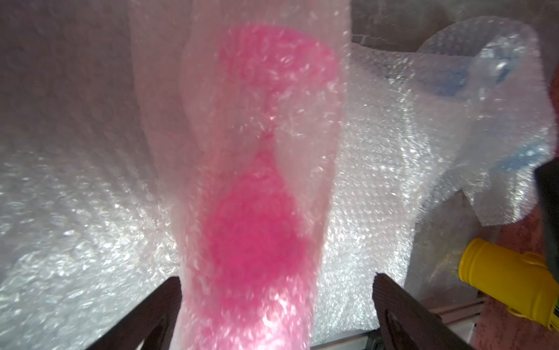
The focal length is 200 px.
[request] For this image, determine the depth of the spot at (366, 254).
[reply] The spot at (366, 254) sits about 25.8 centimeters away.
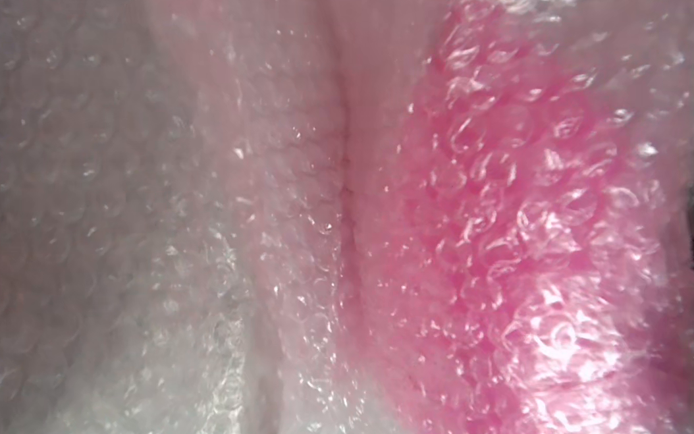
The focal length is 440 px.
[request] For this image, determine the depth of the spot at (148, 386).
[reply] The spot at (148, 386) sits about 12.7 centimeters away.
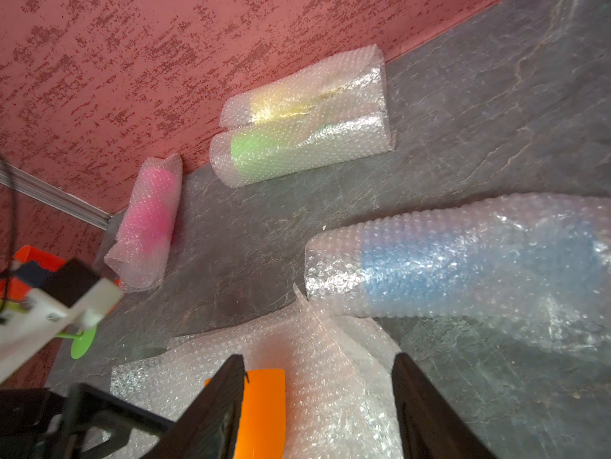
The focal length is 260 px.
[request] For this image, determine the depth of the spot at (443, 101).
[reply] The spot at (443, 101) sits about 37.5 centimeters away.
